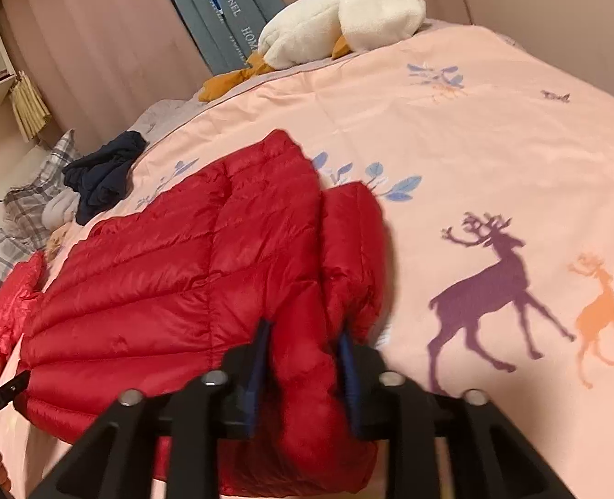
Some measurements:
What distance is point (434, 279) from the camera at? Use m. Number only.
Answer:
0.162
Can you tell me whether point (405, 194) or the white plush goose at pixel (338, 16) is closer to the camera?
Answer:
point (405, 194)
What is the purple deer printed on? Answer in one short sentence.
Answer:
The purple deer is printed on the light peach bedding.
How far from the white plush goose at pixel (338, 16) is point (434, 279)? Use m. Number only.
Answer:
0.699
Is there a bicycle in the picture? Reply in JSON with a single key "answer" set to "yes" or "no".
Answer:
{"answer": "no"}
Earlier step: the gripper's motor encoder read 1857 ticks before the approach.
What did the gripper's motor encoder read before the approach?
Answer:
1857 ticks
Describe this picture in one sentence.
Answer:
A gripper with black fingers is held over a folded red quilted puffer garment lying on patterned bedding, with dark clothing and a white plush item further back.
